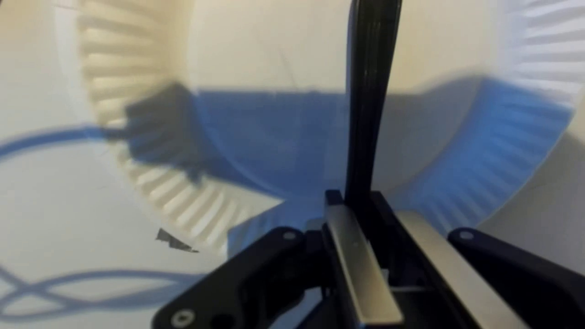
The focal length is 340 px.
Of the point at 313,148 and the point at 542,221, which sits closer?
the point at 313,148

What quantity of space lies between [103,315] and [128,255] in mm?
49

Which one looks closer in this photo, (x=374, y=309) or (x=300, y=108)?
(x=374, y=309)

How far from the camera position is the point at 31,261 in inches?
7.07

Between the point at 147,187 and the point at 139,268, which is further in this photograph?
the point at 139,268

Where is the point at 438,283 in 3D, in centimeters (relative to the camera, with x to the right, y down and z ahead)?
(4.1, 3.3, 9.4)

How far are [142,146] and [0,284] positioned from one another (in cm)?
12.4

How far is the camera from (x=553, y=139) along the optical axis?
16.4 centimetres

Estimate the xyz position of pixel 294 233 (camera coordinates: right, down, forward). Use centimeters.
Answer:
(0.0, 2.3, 11.7)

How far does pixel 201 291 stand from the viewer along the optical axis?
86 mm

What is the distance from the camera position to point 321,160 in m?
0.170

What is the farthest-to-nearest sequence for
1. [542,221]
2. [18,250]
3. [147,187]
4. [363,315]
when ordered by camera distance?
[542,221], [18,250], [147,187], [363,315]

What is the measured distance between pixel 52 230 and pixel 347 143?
0.157 metres

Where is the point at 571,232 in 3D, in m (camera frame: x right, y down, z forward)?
(0.173, 0.041, 0.209)

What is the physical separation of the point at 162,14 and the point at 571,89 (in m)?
0.187

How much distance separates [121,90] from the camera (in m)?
0.142

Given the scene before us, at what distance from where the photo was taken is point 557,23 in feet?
0.499

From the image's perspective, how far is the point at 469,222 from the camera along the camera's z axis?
0.586 feet

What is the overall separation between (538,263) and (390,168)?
82 millimetres

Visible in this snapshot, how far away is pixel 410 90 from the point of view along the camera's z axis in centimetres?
16.1

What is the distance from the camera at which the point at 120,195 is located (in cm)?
16.6

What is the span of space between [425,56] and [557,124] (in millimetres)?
73

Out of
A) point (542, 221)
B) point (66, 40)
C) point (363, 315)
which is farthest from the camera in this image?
point (542, 221)
